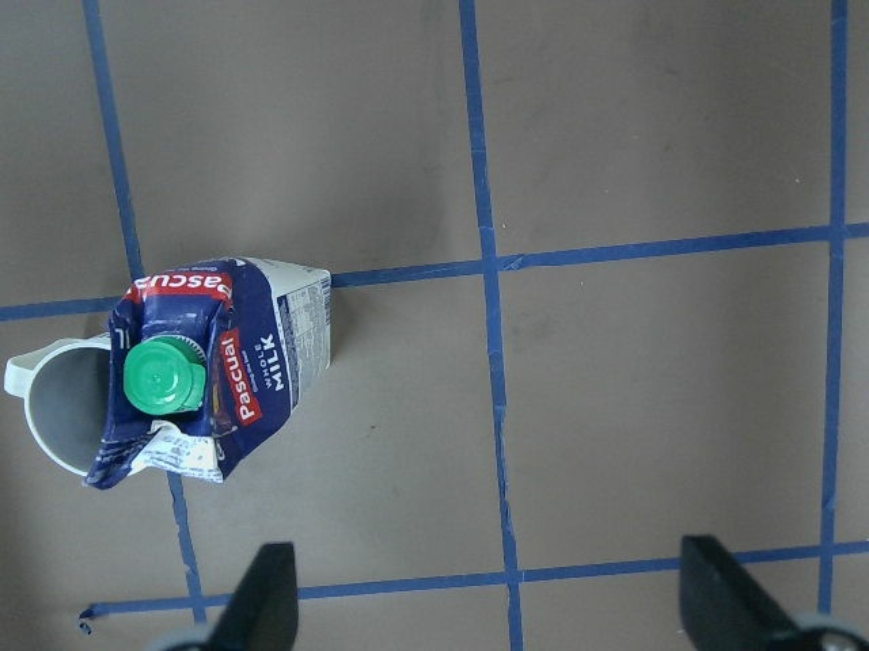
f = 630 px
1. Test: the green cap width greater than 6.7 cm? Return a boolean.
False
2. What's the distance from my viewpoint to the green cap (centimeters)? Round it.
25 cm.
